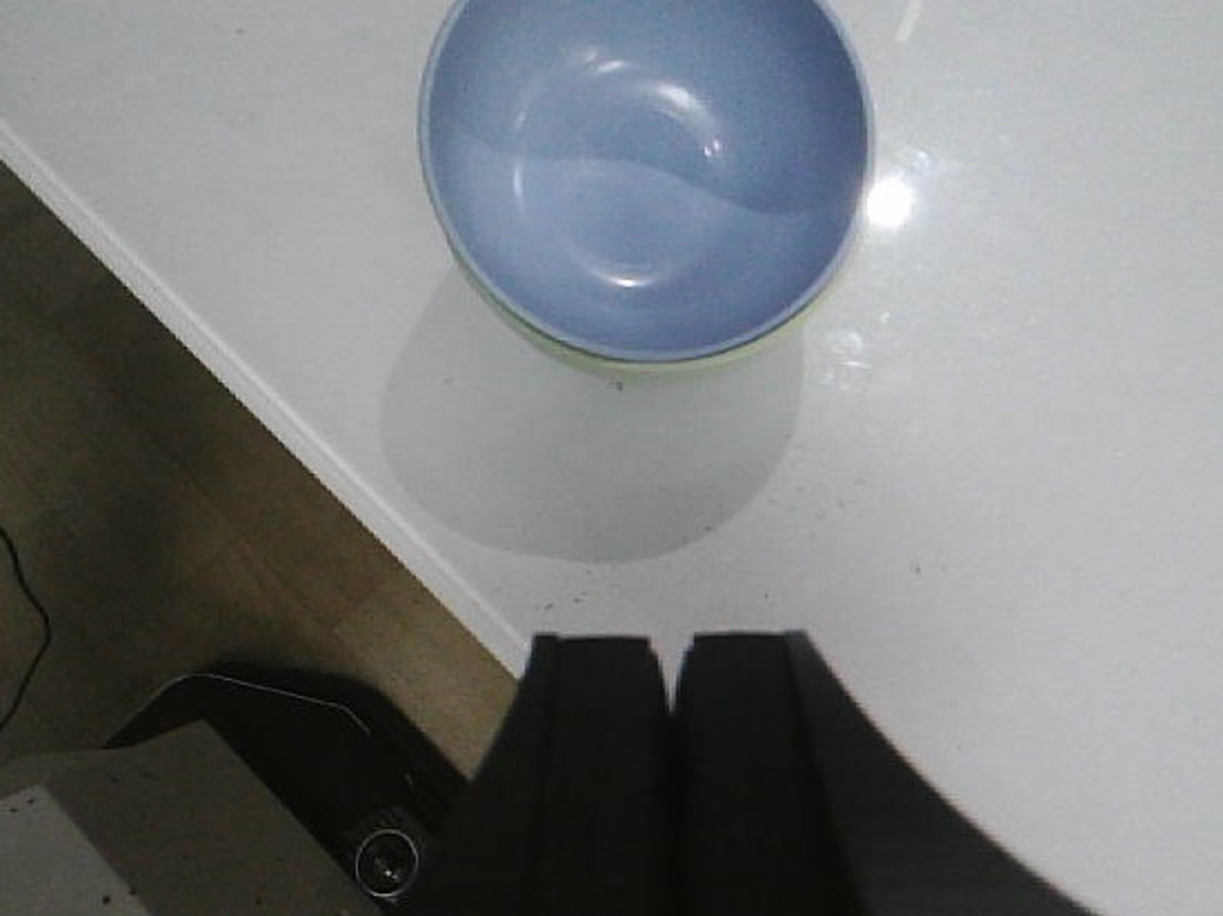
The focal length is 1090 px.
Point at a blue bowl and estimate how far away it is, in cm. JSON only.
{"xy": [645, 130], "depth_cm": 38.1}
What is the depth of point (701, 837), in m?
0.085
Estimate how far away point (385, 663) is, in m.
1.033
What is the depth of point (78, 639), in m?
1.039
